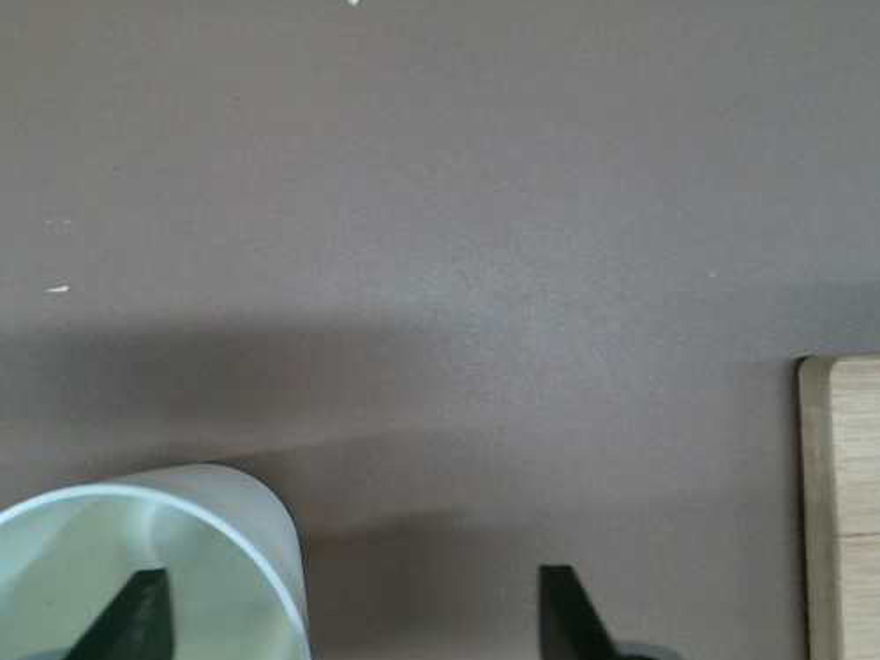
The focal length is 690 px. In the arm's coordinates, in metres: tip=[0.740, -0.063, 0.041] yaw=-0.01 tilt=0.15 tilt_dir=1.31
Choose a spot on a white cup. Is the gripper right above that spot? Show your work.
White cup: pixel (25, 585)
Where the gripper would land: (357, 536)
Error right in the image ≈ -0.074 m
Error up in the image ≈ 0.004 m
Image right, in the arm's axes = (cos(yaw), sin(yaw)) = (cos(-0.01), sin(-0.01)) = (1.000, -0.010)
Image up, in the arm's axes = (-sin(yaw), cos(yaw)) = (0.010, 1.000)
Move = error right · image right + error up · image up = -0.074 · (1.000, -0.010) + 0.004 · (0.010, 1.000) = (-0.074, 0.005) m
New position = tip + move = (0.740, -0.063) + (-0.074, 0.005) = (0.666, -0.058) m
Distance to move = √((-0.074)² + 0.005²) = 0.074 m
Lined up (within 0.02 m)? 0.074 ≥ 0.02, so no
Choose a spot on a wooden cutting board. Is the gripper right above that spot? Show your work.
Wooden cutting board: pixel (879, 413)
Where the gripper would land: (357, 536)
Error right in the image ≈ 0.156 m
Error up in the image ≈ 0.035 m
Image right, in the arm's axes = (cos(yaw), sin(yaw)) = (cos(-0.01), sin(-0.01)) = (1.000, -0.010)
Image up, in the arm's axes = (-sin(yaw), cos(yaw)) = (0.010, 1.000)
Move = error right · image right + error up · image up = 0.156 · (1.000, -0.010) + 0.035 · (0.010, 1.000) = (0.156, 0.033) m
New position = tip + move = (0.740, -0.063) + (0.156, 0.033) = (0.896, -0.030) m
Distance to move = √(0.156² + 0.033²) = 0.159 m
Lined up (within 0.02 m)? 0.159 ≥ 0.02, so no
